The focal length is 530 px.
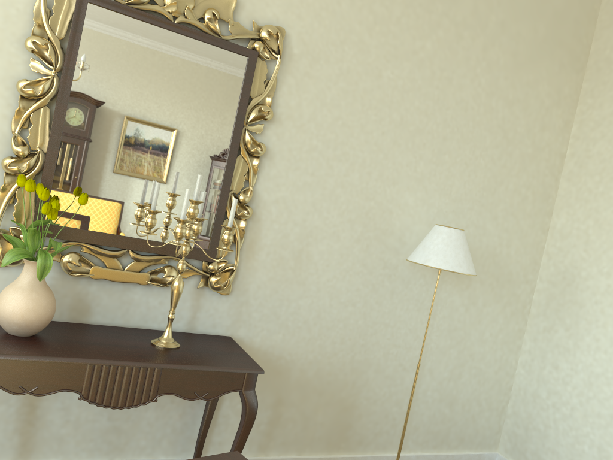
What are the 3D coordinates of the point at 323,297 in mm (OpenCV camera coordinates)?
(95, 376, 2963)

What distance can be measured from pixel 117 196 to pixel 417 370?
5.92 feet

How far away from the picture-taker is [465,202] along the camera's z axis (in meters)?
3.32

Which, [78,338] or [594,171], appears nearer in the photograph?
[78,338]

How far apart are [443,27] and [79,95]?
204cm

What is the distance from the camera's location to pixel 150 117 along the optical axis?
2397 mm

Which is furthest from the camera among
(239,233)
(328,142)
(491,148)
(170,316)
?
(491,148)

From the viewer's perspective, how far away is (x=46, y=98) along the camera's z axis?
2212 mm

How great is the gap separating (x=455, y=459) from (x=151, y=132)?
2839 mm

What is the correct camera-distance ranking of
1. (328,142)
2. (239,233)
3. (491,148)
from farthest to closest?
(491,148) → (328,142) → (239,233)

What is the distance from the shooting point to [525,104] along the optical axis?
3.44 metres

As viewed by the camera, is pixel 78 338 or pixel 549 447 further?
pixel 549 447

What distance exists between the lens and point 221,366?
2.19 metres

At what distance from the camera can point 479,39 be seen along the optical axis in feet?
10.5

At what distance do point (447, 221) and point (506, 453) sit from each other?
1.72 m

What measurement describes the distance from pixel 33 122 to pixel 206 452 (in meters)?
1.81

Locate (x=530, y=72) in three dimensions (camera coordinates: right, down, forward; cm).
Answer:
(144, -102, 342)

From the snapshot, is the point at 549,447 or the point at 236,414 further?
the point at 549,447

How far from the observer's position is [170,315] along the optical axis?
2.31 m

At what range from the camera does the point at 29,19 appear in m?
2.19

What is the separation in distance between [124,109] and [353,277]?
4.93ft

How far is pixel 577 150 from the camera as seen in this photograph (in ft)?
11.7

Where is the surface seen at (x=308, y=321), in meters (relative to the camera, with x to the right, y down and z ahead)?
(0.01, 0.51, 2.94)
